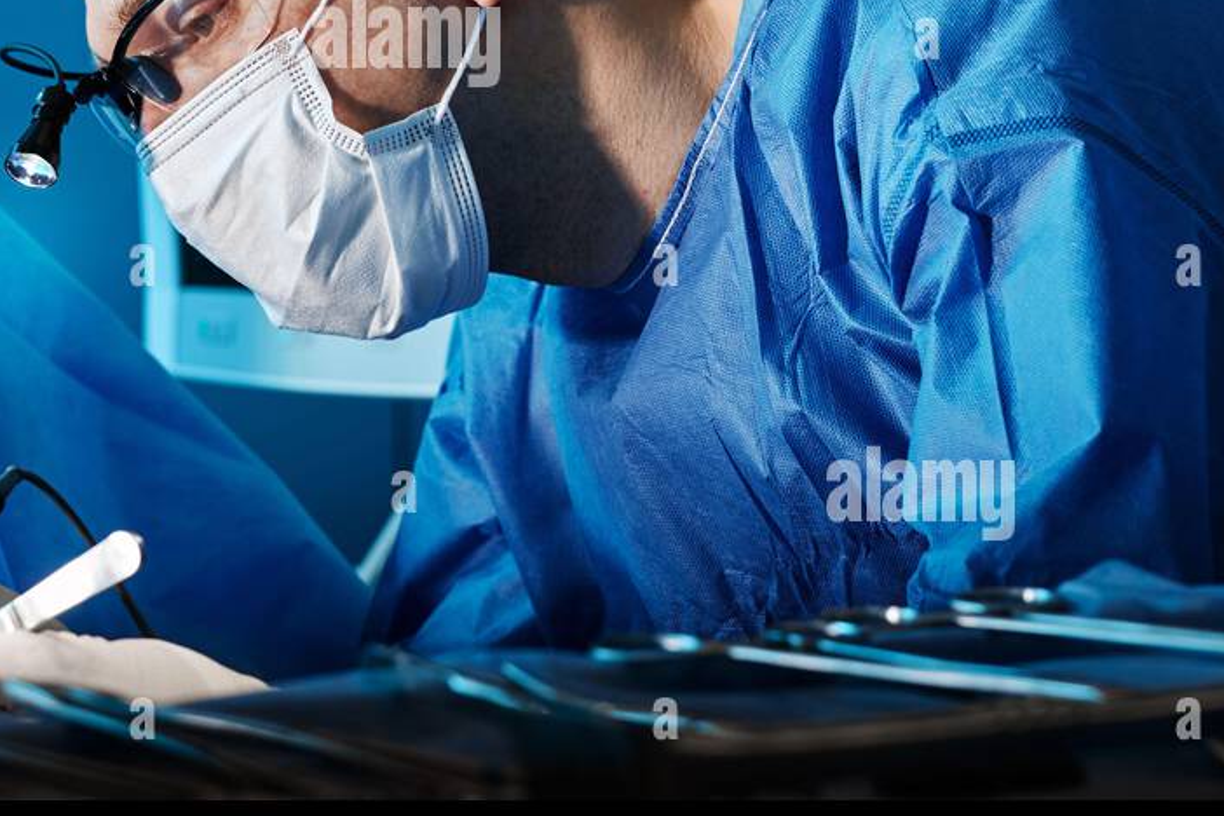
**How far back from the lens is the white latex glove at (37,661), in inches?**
The white latex glove at (37,661) sits about 41.2 in away.

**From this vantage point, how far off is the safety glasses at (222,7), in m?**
Roughly 1.247 m from the viewpoint.

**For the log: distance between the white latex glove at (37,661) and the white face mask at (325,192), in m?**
They're about 0.269 m apart.

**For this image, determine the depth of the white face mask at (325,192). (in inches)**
Estimated at 49.7 in.

